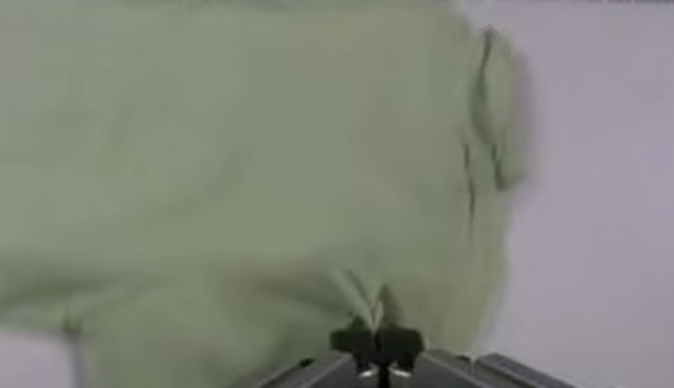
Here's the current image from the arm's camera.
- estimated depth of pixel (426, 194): 37.0 centimetres
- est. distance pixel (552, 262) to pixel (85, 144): 29.3 centimetres
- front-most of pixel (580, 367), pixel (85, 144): pixel (580, 367)
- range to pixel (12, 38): 56.6 centimetres
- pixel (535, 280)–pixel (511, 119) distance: 14.8 centimetres
